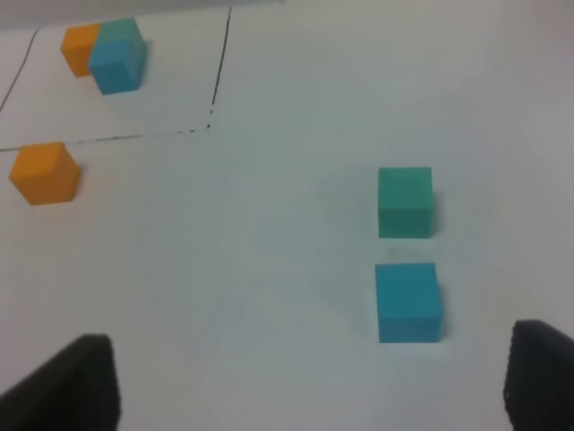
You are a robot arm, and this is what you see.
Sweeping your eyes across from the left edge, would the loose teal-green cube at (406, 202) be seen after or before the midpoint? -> after
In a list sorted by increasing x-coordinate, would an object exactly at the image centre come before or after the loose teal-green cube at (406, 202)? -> before
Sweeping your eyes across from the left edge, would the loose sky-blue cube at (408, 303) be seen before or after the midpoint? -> after
